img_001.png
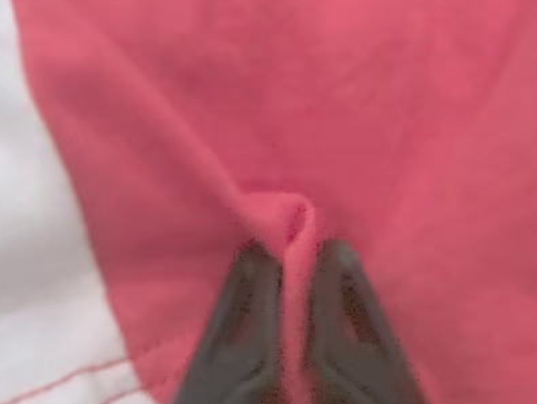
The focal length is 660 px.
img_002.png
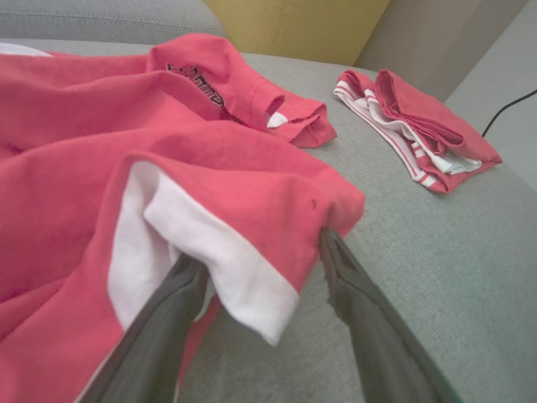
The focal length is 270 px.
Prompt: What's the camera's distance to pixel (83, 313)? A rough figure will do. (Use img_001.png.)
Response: 0.09 meters

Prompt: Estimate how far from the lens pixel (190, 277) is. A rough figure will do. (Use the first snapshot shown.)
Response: 0.10 meters

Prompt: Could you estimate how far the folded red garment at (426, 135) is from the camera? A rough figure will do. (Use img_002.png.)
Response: 0.28 meters

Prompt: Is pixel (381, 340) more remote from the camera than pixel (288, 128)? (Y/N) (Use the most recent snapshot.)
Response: N

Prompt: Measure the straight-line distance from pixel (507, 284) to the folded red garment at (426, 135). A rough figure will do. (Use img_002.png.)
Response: 0.16 meters

